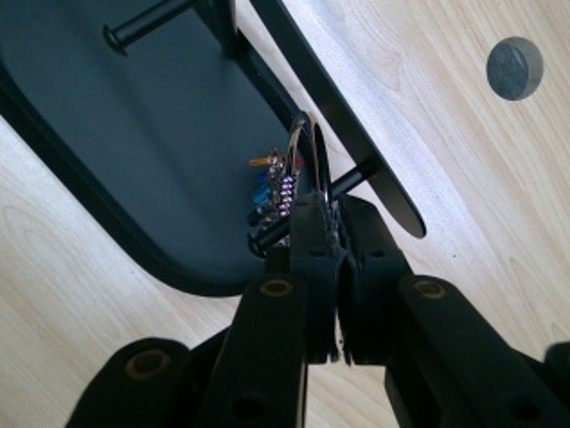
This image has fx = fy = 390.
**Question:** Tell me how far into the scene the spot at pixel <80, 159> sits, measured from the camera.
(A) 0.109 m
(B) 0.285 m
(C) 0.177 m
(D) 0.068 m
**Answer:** B

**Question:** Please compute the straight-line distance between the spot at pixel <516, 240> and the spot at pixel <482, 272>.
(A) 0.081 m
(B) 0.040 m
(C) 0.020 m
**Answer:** B

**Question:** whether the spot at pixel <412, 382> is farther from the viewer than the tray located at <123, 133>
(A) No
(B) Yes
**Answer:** A

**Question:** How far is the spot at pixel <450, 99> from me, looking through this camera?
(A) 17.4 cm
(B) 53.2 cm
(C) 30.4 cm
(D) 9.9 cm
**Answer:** C

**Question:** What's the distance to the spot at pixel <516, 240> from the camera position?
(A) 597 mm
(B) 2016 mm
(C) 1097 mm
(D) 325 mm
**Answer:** D

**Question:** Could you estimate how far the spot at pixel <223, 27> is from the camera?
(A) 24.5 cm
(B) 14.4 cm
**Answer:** A

